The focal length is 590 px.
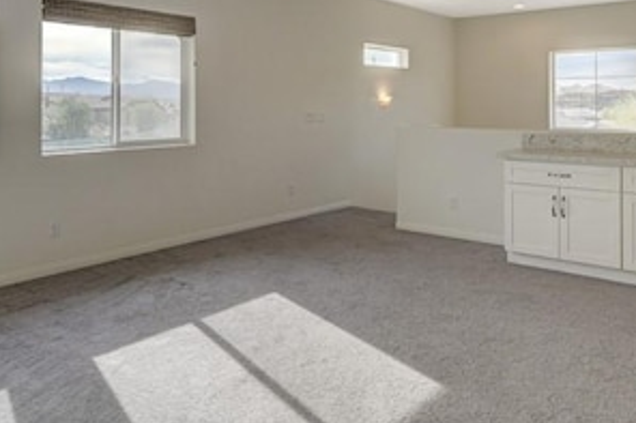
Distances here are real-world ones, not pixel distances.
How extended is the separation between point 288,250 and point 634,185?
9.38 feet

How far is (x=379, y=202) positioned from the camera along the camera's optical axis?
8.23 metres

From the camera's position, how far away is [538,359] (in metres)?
3.41

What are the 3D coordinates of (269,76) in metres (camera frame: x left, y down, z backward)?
(0.55, -1.54, -6.43)

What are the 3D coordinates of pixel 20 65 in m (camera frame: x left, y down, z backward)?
(2.28, -1.11, -4.20)

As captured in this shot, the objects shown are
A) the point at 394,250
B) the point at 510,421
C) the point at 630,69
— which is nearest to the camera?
the point at 510,421

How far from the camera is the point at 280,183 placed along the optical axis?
6770mm

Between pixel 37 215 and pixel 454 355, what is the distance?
10.5 ft

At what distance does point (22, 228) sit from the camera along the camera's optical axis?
4423mm

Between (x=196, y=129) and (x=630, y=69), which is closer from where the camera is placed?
(x=196, y=129)

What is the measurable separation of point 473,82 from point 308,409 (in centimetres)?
847

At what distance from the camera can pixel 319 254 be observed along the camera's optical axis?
5.45 meters

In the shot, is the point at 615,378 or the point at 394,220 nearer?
the point at 615,378

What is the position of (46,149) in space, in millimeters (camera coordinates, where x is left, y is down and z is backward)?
(2196, -506, -4556)

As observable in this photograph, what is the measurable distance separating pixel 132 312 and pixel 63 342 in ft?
1.82

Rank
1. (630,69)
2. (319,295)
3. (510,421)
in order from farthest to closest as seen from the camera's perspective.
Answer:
1. (630,69)
2. (319,295)
3. (510,421)

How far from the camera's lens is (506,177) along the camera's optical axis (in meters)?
5.19

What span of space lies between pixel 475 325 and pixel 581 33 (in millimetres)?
7029

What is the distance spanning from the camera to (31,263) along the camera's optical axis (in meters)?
4.52

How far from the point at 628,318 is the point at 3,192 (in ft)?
14.3

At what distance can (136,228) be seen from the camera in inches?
208

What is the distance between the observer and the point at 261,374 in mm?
3151
